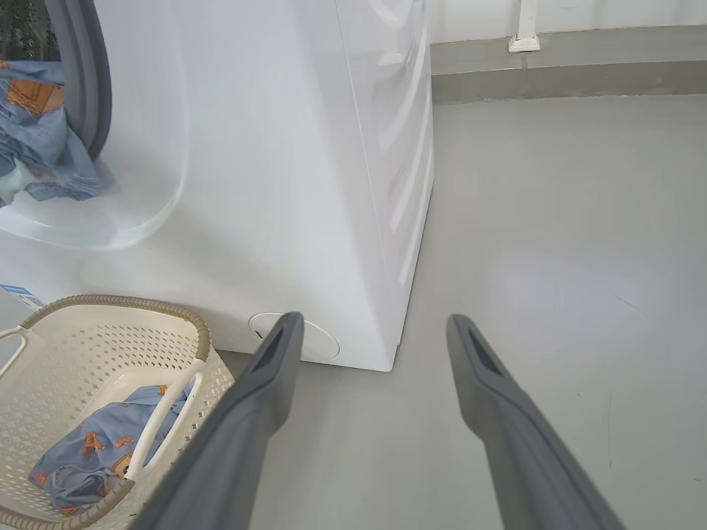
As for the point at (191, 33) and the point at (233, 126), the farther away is the point at (233, 126).
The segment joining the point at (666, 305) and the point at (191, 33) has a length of 53 cm.
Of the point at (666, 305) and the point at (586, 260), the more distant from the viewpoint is the point at (586, 260).
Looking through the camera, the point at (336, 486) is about 36 cm away.
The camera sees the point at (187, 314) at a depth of 38 cm.
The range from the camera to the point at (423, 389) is 41 cm.
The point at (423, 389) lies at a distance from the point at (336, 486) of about 13 cm.
